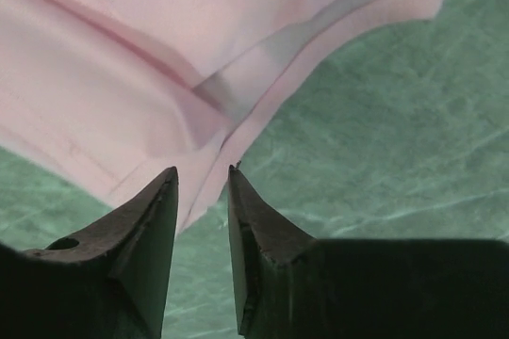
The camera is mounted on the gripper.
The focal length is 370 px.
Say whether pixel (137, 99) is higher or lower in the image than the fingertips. Pixel (137, 99) is higher in the image.
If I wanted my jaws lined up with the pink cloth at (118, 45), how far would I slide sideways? 4.3 cm left, approximately.
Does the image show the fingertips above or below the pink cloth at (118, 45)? The fingertips appear below the pink cloth at (118, 45) in the image.
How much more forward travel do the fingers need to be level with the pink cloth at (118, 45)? Approximately 6.8 cm.
